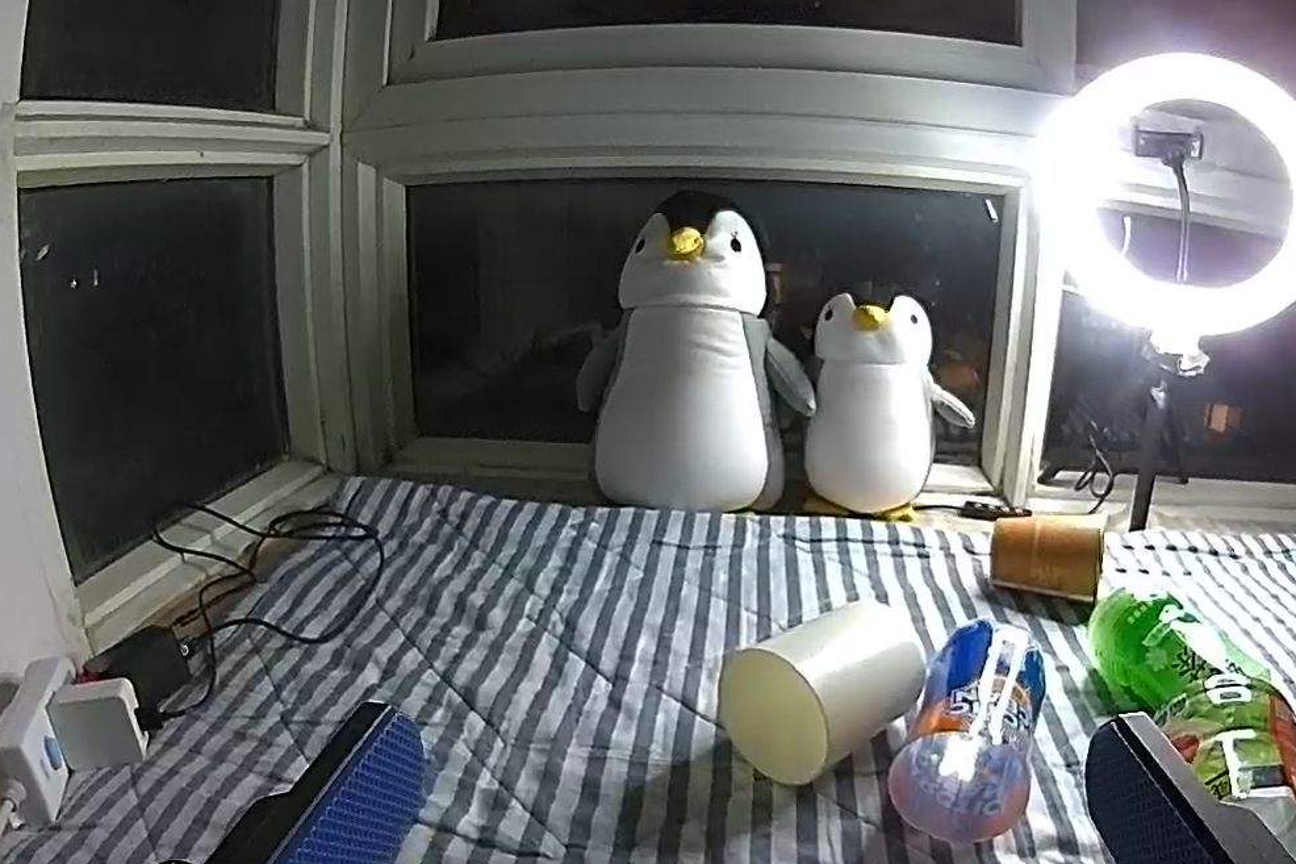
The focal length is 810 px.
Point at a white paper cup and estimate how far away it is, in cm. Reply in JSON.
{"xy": [799, 700], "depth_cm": 36.5}
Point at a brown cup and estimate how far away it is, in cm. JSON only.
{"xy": [1054, 558], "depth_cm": 55.0}
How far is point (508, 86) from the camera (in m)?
0.689
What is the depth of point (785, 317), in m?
0.790
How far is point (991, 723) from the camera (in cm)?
33.6
